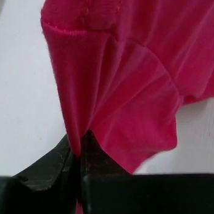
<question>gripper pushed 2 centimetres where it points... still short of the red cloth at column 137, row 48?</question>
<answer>yes</answer>
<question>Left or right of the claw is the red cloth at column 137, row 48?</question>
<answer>right</answer>
